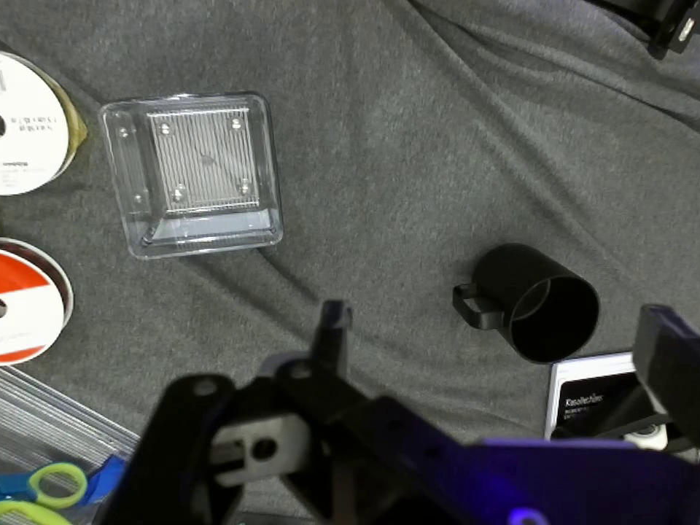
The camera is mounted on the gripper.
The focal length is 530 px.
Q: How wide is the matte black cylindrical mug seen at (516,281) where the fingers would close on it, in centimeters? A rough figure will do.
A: 8 centimeters
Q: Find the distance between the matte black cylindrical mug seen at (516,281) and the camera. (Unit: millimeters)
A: 468 millimeters
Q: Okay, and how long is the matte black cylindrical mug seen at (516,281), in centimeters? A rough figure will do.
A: 13 centimeters
